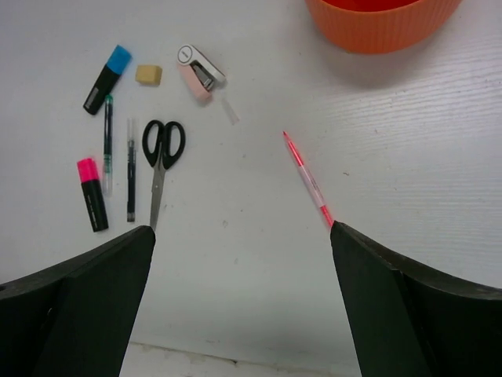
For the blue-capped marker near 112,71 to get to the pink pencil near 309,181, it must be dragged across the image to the right.
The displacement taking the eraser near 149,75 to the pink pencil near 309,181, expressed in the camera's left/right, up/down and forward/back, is 0.198 m to the right, 0.142 m down and 0.069 m back.
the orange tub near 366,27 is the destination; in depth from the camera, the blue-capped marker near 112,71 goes closer
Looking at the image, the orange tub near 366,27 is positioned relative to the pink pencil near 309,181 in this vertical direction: up.
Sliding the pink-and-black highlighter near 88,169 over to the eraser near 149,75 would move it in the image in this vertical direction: up.
